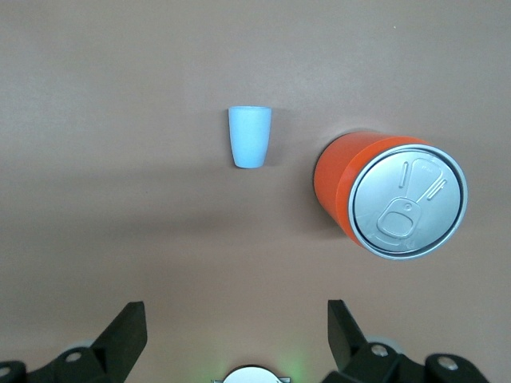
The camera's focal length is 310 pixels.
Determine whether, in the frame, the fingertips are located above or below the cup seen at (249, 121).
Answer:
below
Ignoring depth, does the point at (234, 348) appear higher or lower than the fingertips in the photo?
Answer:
lower
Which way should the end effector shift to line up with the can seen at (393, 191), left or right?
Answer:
right
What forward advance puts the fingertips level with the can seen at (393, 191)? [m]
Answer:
around 0.258 m
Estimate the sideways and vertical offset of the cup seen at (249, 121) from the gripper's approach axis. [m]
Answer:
0.001 m right, 0.137 m up
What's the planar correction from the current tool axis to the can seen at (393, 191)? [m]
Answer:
0.197 m right, 0.032 m up
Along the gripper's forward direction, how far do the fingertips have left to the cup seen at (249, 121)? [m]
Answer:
around 0.379 m
